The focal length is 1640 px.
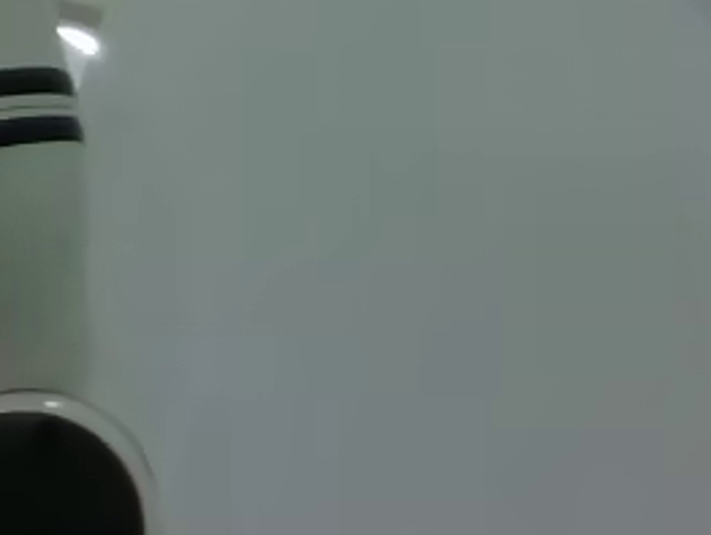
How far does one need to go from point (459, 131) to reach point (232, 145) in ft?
0.354

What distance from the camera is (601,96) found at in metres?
0.760

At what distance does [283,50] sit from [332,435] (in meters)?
0.184

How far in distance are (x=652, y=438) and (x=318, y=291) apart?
164 mm

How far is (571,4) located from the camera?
76.8cm

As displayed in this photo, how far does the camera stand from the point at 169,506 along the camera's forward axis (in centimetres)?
75.7

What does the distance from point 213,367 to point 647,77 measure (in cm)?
24.2

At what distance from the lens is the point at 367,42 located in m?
0.775

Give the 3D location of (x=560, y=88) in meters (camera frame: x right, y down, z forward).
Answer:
(0.095, -0.083, 0.762)

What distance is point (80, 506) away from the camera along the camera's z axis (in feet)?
1.245

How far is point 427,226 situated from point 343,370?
0.077 m

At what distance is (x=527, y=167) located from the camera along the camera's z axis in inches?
29.86

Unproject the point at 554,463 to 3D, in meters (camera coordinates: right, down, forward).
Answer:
(0.089, 0.087, 0.740)

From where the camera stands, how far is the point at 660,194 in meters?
0.750

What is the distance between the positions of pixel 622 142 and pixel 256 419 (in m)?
0.211

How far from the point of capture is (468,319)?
0.752m

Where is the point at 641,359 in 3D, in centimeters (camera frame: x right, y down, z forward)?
(12.8, 4.1, 74.1)

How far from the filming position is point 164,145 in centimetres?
77.9
